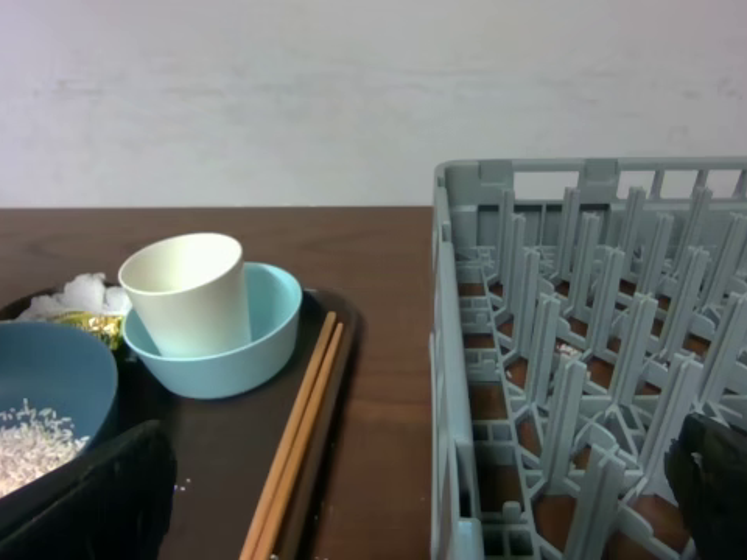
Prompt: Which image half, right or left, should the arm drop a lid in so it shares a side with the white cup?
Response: left

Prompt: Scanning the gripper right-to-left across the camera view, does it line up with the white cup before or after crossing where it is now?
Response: after

